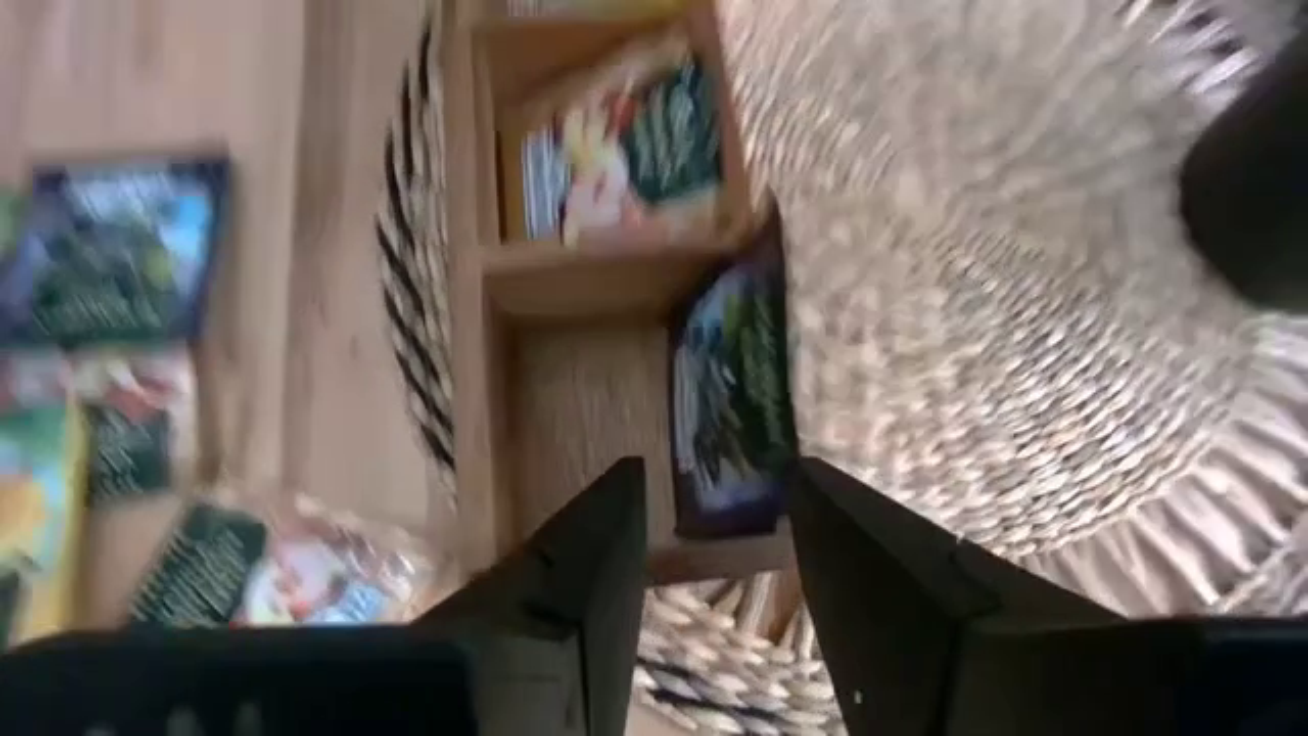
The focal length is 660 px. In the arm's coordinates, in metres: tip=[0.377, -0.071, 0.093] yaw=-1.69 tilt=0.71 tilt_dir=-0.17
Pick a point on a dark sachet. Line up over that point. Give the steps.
Dark sachet: at (728, 399)
Where the gripper would land: (702, 523)
Error right in the image ≈ 0.005 m
Error up in the image ≈ 0.027 m
Image right, in the arm's axes = (cos(yaw), sin(yaw)) = (cos(-1.69), sin(-1.69)) = (-0.119, -0.993)
Image up, in the arm's axes = (-sin(yaw), cos(yaw)) = (0.993, -0.119)
Move = error right * image right + error up * image up = 0.005 * (-0.119, -0.993) + 0.027 * (0.993, -0.119) = (0.026, -0.008) m
Target = tip + move = (0.377, -0.071) + (0.026, -0.008) = (0.403, -0.079) m
Distance to move = sqrt(0.026^2 + (-0.008)^2) = 0.027 m
Lined up to begin with (within 0.02 m)? 0.027 >= 0.02, so no
